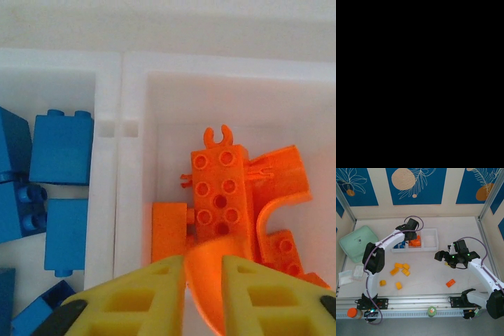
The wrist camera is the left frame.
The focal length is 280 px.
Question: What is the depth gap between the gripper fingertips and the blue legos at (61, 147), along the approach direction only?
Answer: It's 73mm.

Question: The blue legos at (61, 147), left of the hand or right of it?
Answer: Looks like left.

